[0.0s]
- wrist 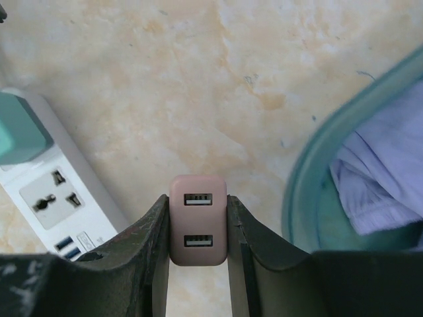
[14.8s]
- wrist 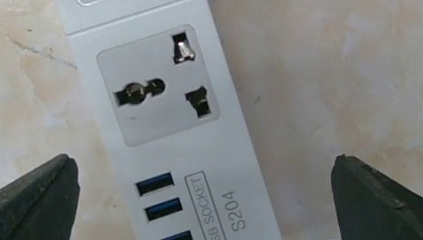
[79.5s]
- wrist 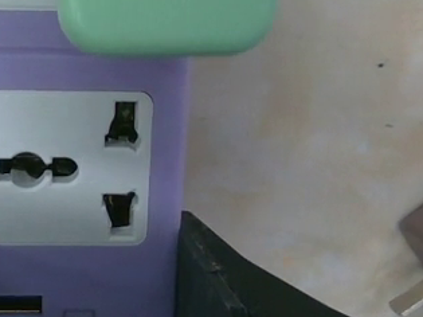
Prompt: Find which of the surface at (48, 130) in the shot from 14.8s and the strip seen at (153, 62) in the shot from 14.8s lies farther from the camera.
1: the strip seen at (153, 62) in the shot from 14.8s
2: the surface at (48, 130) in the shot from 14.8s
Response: 2

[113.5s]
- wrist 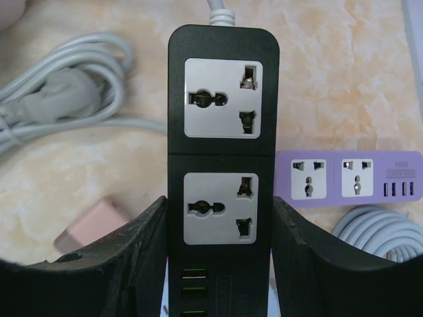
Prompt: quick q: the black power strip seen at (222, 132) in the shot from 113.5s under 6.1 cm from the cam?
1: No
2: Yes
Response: 1

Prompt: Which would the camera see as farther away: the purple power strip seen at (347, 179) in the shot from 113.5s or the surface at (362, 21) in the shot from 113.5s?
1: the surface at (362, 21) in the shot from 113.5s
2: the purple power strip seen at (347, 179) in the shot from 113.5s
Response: 1

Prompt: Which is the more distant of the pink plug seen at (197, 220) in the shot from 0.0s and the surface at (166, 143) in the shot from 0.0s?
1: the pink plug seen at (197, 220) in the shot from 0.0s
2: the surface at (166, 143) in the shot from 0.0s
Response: 2

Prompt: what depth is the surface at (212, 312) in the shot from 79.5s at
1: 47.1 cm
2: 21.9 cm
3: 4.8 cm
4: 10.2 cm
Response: 4

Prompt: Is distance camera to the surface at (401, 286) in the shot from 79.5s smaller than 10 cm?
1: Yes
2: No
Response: 2

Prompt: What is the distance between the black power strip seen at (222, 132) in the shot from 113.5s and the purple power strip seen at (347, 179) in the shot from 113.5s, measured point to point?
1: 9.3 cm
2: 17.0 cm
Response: 2

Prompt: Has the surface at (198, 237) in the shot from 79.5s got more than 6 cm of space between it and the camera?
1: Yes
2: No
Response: 1

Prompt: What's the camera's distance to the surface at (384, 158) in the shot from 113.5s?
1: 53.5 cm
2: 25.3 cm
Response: 2

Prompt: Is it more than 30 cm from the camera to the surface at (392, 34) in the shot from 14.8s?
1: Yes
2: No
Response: 2

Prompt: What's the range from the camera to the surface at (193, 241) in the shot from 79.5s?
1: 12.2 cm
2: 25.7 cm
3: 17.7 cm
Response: 1

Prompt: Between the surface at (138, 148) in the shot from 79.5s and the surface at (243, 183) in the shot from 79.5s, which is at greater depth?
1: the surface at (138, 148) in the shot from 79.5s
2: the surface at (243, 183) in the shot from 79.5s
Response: 2

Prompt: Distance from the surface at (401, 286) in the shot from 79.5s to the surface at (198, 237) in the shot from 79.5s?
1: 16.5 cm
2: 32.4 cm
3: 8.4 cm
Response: 3

